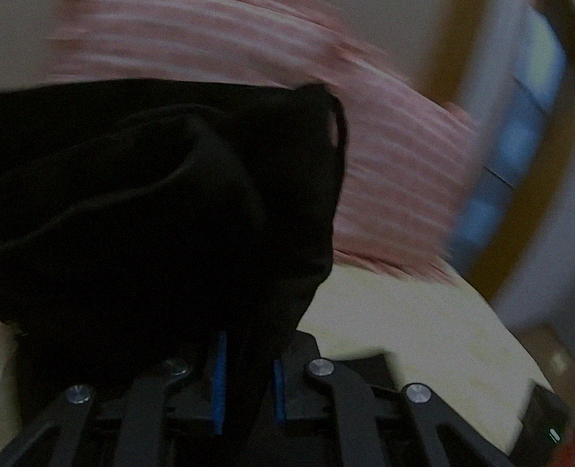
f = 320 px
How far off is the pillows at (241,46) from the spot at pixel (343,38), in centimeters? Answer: Around 21.1 cm
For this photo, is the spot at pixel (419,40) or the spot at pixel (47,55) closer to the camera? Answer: The spot at pixel (47,55)
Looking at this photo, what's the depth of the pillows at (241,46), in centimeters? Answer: Around 41.5 cm
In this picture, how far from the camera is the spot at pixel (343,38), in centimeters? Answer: Around 50.4 cm
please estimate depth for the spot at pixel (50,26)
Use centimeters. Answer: Around 34.0 cm
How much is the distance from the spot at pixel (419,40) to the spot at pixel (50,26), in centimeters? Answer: Around 74.4 cm
